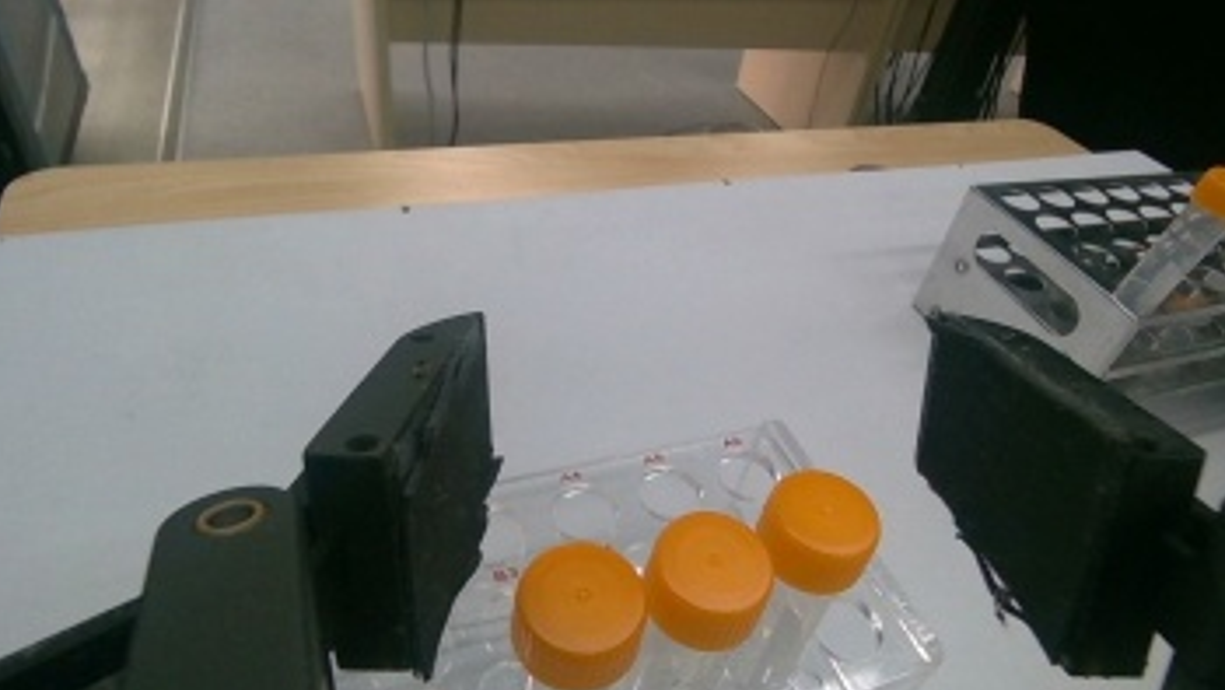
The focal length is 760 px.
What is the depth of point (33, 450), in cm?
26.1
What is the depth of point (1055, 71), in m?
1.380
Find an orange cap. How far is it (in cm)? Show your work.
Position in the image: (582, 593)
Endpoints: (512, 618), (642, 618)
Size in the image = 642 - 512 = 130 px
Real size: about 2.0 cm
Depth = focal length * real size / size in the image = 760 * 2.0 / 130 = 11.7 cm
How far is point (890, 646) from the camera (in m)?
0.175
